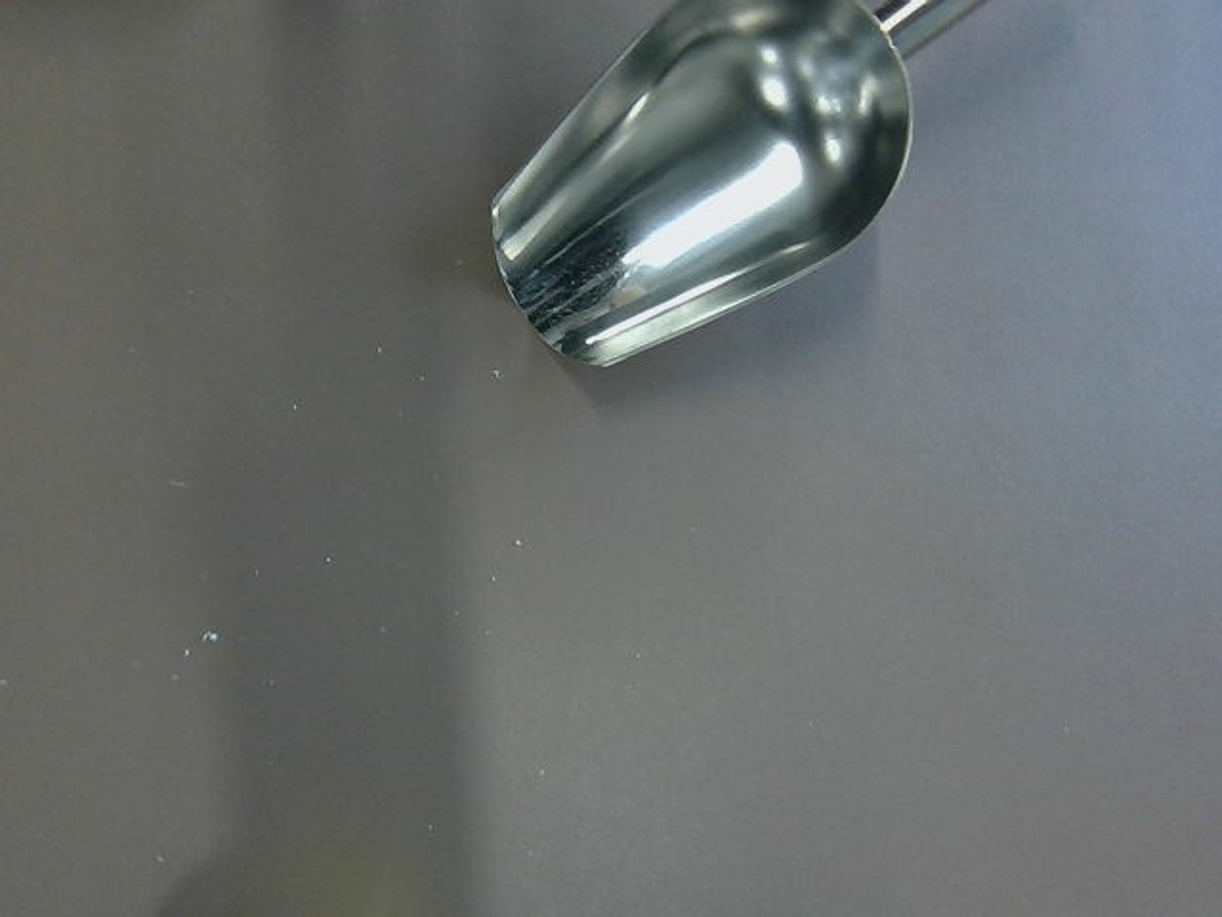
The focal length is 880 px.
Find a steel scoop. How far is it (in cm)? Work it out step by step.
Pixel: (707, 172)
Endpoints: (634, 43), (840, 249)
Span in the image = sqrt((840 - 634)**2 + (249 - 43)**2) = 291 px
Physical span ~ 9.6 cm
Depth = focal length * physical span / span in the image = 880 * 9.6 / 291 = 29.0 cm
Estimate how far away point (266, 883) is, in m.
0.333
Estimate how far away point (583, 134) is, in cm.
30.0
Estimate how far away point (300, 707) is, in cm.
33.1
